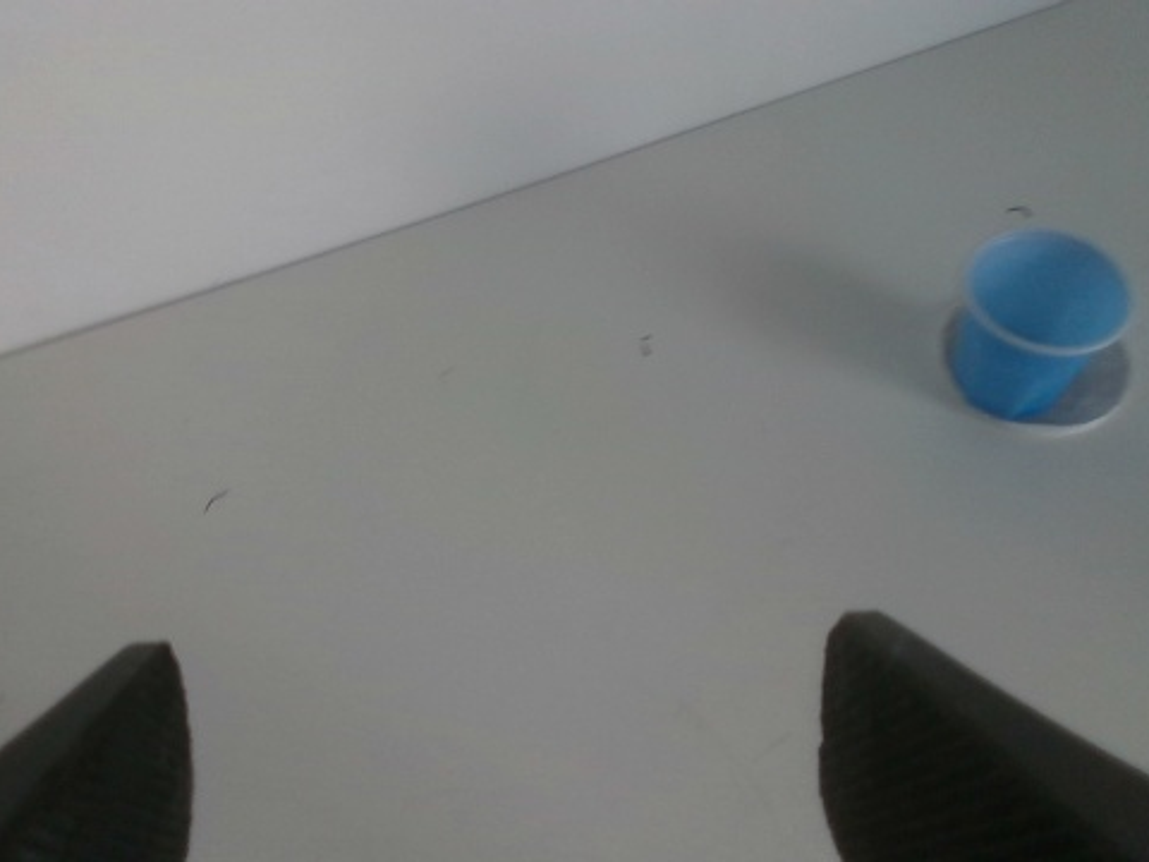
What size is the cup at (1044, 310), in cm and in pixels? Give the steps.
True size ≈ 8.9 cm
Endpoints: (1023, 417), (1061, 232)
Size in the image = √((1061 − 1023)² + (417 − 232)²) = 189 px
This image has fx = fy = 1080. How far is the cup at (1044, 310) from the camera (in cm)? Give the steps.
Distance = focal length × true size / size in the image = 1080 × 8.9 / 189 = 50.9 cm
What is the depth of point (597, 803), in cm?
47.9
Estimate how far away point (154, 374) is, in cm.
65.7
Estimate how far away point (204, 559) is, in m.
0.583
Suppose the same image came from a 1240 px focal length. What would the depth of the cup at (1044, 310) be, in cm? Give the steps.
Distance = focal length × true size / size in the image = 1240 × 8.9 / 189 = 58.4 cm
